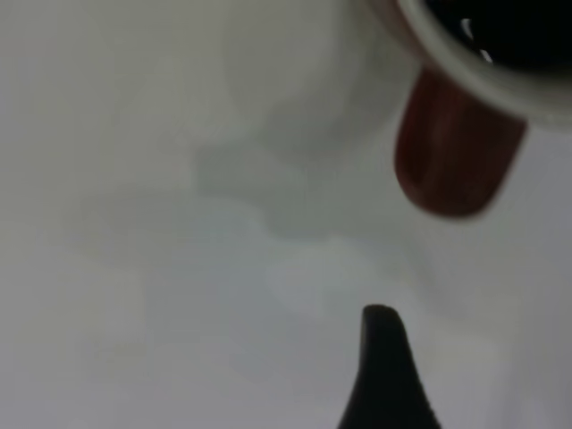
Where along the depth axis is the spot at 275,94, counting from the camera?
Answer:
The distance from the camera to the spot at 275,94 is 20.9 cm.
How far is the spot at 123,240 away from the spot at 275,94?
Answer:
Measured in 3D, the distance from the spot at 123,240 to the spot at 275,94 is 10.2 cm.
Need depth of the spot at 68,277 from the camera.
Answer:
The spot at 68,277 lies at roughly 26.9 cm from the camera.
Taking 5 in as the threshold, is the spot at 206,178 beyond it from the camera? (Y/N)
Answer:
Y.
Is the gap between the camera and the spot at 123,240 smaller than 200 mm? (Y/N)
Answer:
N.
